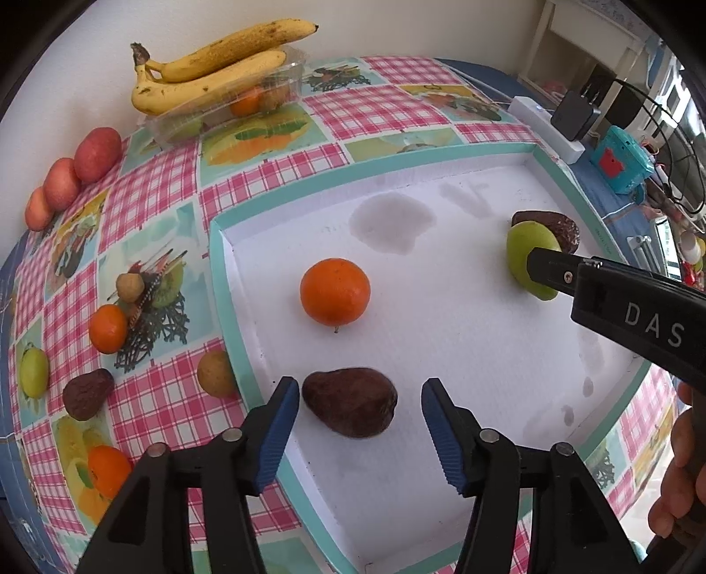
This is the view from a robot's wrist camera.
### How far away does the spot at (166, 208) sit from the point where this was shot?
17.4 centimetres from the camera.

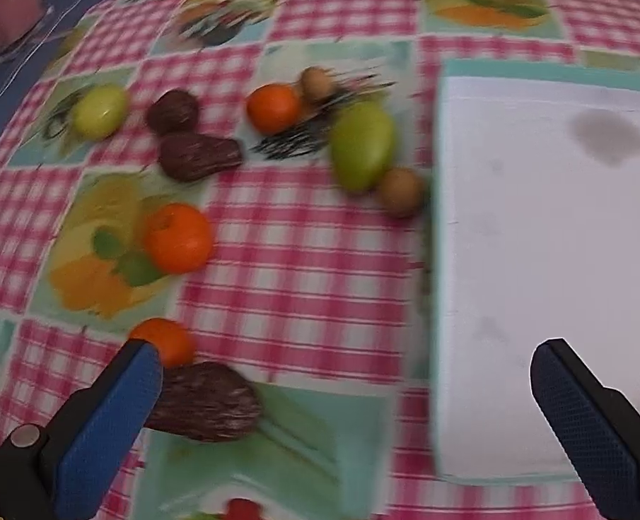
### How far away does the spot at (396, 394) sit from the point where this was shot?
18.7 centimetres from the camera.

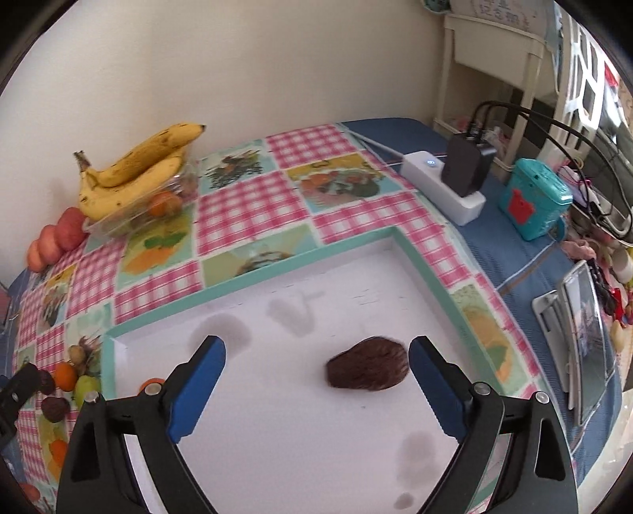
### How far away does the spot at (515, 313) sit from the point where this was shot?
17.4 centimetres from the camera.

